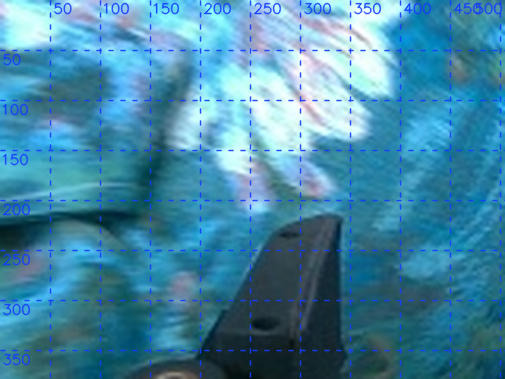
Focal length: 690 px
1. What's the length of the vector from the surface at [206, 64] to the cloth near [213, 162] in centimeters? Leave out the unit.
3.1
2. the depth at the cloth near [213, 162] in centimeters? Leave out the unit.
15.3
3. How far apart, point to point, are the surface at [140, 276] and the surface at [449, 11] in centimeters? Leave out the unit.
9.3
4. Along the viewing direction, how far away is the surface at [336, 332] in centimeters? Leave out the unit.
9.6
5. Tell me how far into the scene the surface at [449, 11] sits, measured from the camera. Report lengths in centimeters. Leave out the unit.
16.0
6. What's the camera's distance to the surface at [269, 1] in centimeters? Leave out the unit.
17.8
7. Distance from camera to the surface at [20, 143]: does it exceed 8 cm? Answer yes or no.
yes
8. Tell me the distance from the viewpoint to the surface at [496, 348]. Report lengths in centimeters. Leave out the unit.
9.6
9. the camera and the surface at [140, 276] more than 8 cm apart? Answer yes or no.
yes
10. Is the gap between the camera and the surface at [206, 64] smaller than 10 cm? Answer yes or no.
no
